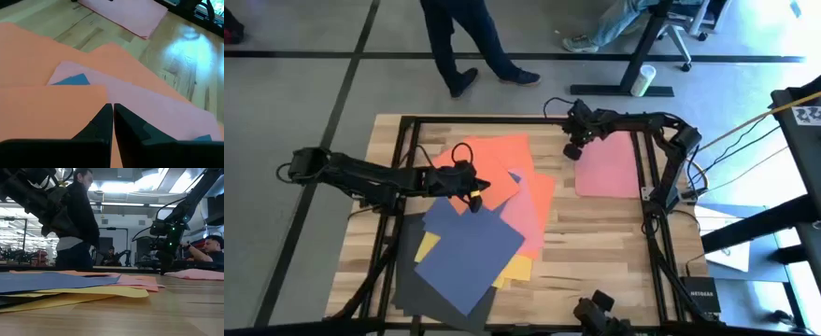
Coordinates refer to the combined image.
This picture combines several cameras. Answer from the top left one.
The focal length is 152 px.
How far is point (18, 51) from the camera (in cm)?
26.9
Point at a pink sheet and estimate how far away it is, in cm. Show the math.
Pixel: (164, 109)
Edge pixels: (56, 68), (221, 138)
Span in pixels = √((221 - 56)² + (138 - 68)²) = 179 px
Physical span ≈ 31.0 cm
Depth = focal length × physical span / span in pixels = 152 × 31.0 / 179 = 26.3 cm
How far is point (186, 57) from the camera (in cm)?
38.0
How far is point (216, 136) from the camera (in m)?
0.256
